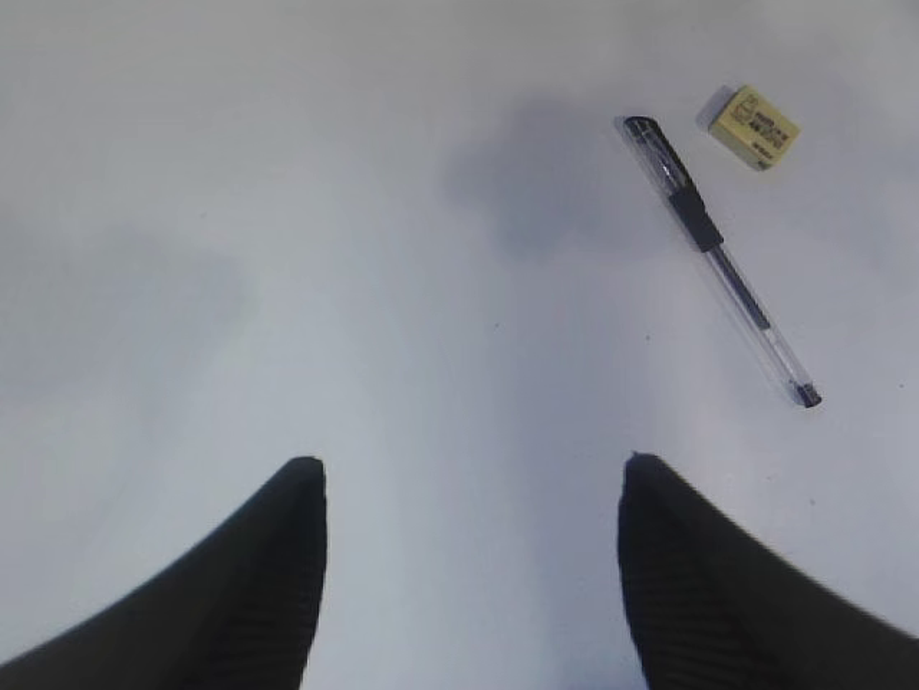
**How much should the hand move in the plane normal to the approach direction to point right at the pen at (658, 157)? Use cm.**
The gripper should go 8.4 cm right and 2.8 cm up.

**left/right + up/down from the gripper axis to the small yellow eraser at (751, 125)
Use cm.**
Shift 12.4 cm right and 4.1 cm up.

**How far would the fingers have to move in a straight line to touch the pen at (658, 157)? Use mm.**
Looks like 234 mm.

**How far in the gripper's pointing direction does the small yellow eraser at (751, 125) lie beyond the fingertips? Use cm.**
It's 22.0 cm.

